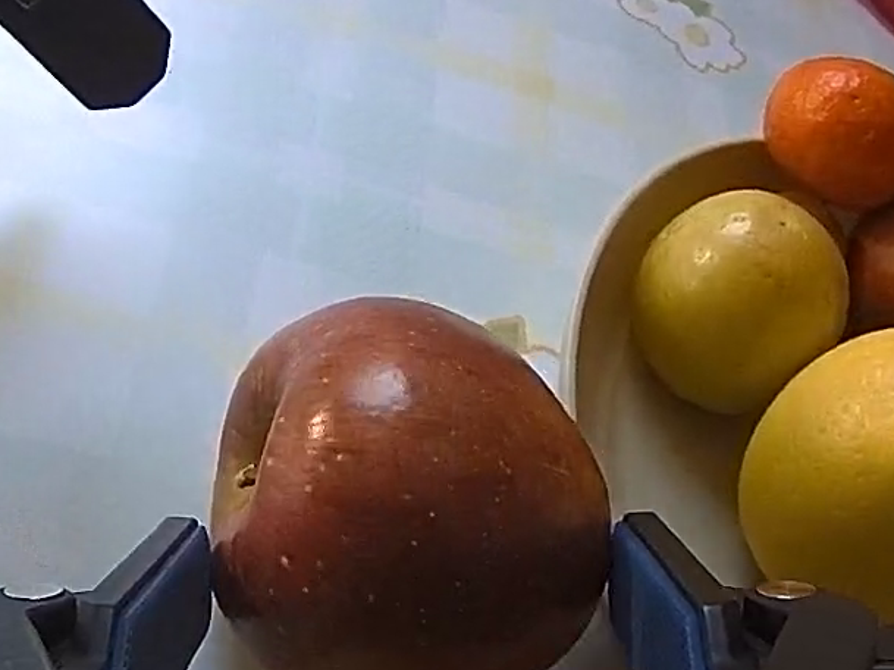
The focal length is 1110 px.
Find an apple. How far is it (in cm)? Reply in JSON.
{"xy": [407, 519], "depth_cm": 12.1}
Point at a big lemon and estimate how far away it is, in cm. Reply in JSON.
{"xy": [881, 479], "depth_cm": 18.2}
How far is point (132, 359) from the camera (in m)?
0.210
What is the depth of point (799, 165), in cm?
25.0
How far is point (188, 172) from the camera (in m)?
0.242
